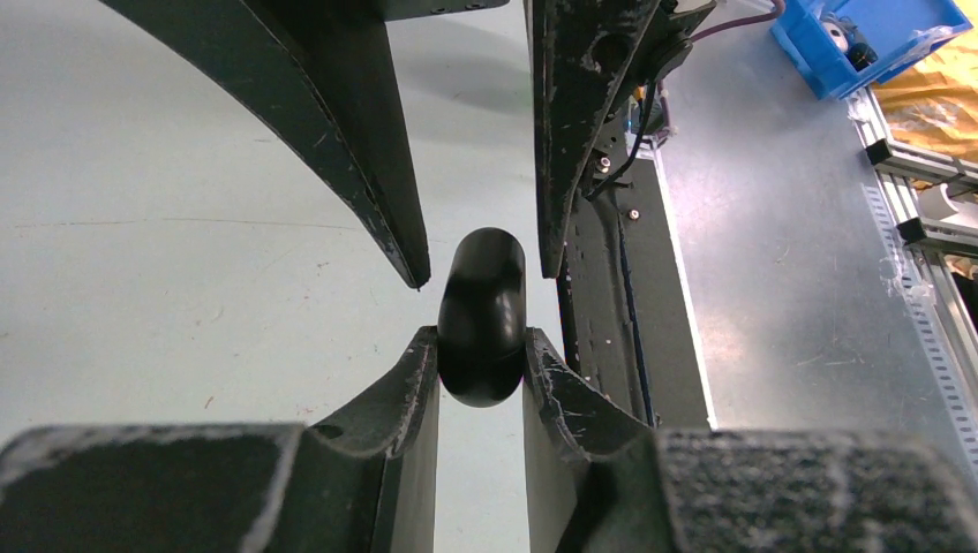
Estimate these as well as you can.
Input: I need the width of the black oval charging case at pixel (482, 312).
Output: Just about 0.023 metres.
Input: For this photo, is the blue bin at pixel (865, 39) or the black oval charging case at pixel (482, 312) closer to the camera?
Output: That's the black oval charging case.
